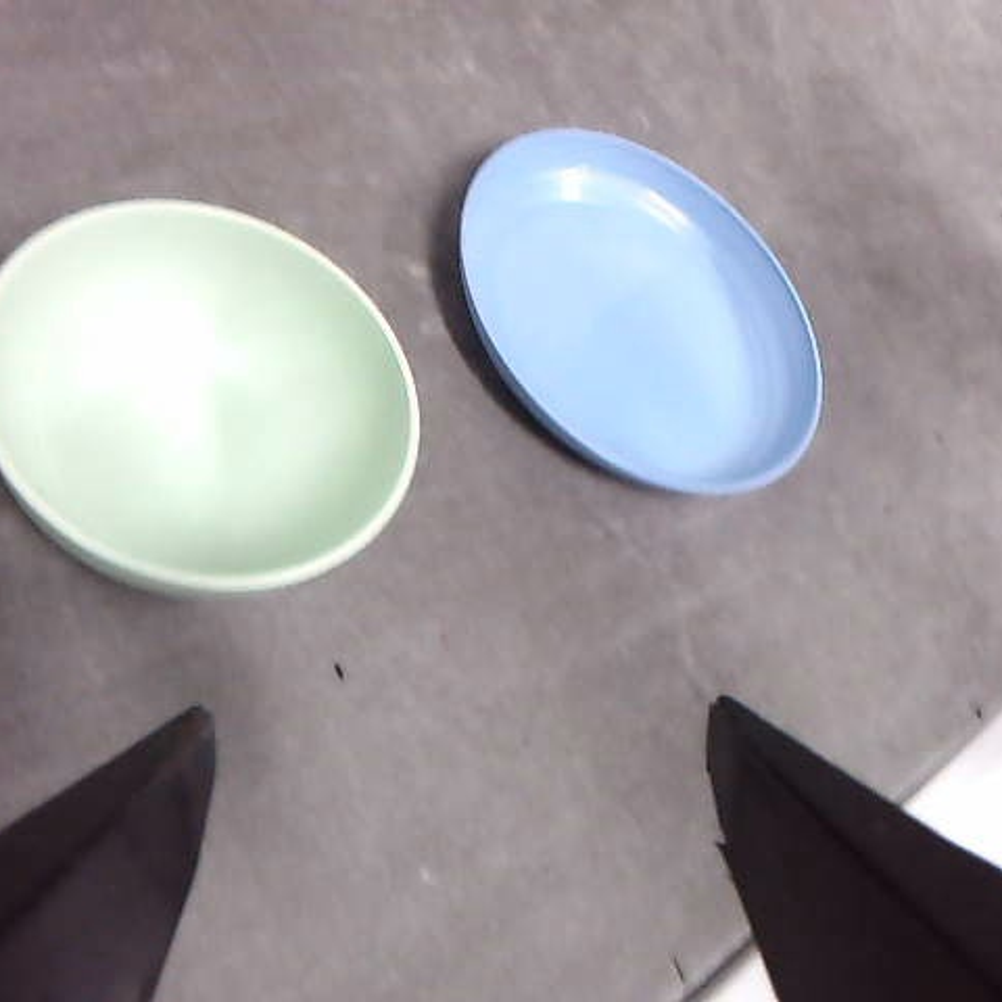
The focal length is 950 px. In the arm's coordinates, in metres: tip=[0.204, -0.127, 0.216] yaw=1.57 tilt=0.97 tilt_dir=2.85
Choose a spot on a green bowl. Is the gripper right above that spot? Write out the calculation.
Green bowl: at (191, 391)
Going straight down, the gripper lands at: (217, 937)
Error right in the image ≈ -0.036 m
Error up in the image ≈ 0.179 m
Image right, in the arm's axes = (cos(yaw), sin(yaw)) = (cos(1.57), sin(1.57)) = (0.001, 1.000)
Image up, in the arm's axes = (-sin(yaw), cos(yaw)) = (-1.000, 0.001)
Move = error right × image right + error up × image up = -0.036 × (0.001, 1.000) + 0.179 × (-1.000, 0.001) = (-0.179, -0.036) m
New position = tip + move = (0.204, -0.127) + (-0.179, -0.036) = (0.025, -0.163) m
Distance to move = √((-0.179)² + (-0.036)²) = 0.183 m
Lined up (within 0.02 m)? 0.183 ≥ 0.02, so no
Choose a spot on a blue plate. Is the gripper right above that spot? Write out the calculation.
Blue plate: at (641, 318)
Going straight down, the gripper lands at: (217, 937)
Error right in the image ≈ 0.171 m
Error up in the image ≈ 0.290 m
Image right, in the arm's axes = (cos(yaw), sin(yaw)) = (cos(1.57), sin(1.57)) = (0.001, 1.000)
Image up, in the arm's axes = (-sin(yaw), cos(yaw)) = (-1.000, 0.001)
Move = error right × image right + error up × image up = 0.171 × (0.001, 1.000) + 0.290 × (-1.000, 0.001) = (-0.290, 0.171) m
New position = tip + move = (0.204, -0.127) + (-0.290, 0.171) = (-0.086, 0.044) m
Distance to move = √((-0.290)² + 0.171²) = 0.337 m
Lined up (within 0.02 m)? 0.337 ≥ 0.02, so no
